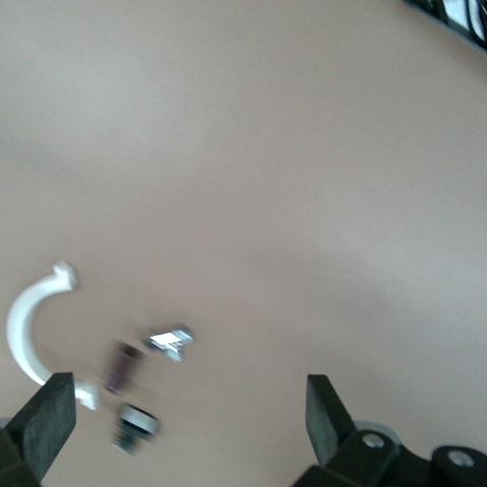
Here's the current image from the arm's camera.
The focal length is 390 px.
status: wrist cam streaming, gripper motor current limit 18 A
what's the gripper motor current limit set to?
The gripper motor current limit is 18 A.

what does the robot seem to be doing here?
Probably picking up small parts

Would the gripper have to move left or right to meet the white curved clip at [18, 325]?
Left.

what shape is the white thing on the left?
A C-shaped arc

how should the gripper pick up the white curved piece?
Grip it gently across the band so it doesn't bend or slip.

